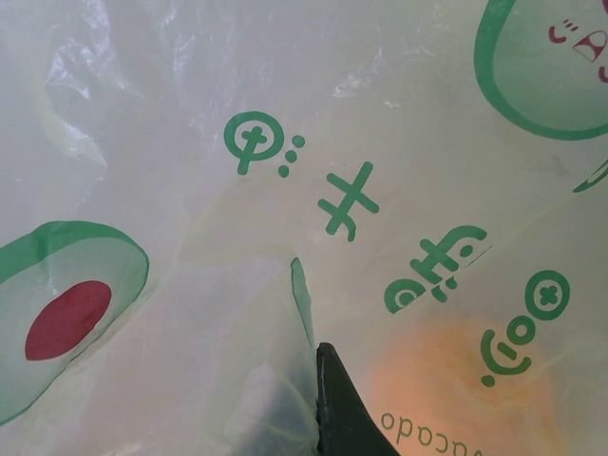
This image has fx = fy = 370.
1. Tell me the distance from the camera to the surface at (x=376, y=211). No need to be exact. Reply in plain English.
193 mm.
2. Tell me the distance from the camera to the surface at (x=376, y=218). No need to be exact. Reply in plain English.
192 mm.
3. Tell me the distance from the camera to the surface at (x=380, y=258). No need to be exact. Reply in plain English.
191 mm.
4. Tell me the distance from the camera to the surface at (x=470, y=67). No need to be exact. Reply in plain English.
185 mm.
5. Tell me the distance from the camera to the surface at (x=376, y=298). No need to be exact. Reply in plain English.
188 mm.
